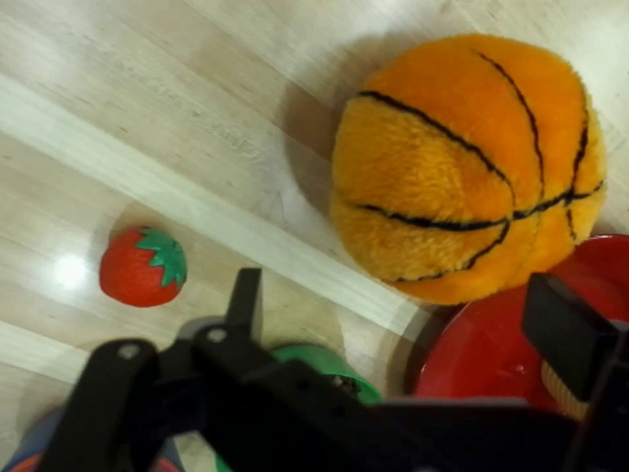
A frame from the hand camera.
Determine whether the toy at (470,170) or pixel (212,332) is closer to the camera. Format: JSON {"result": "pixel (212,332)"}
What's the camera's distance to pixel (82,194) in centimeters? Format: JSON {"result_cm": 26.4}
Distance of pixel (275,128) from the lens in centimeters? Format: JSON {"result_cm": 27.8}
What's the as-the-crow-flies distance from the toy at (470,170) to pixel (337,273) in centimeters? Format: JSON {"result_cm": 14.7}
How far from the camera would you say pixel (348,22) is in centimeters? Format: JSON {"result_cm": 26.4}
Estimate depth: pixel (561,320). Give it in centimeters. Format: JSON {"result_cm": 13.9}
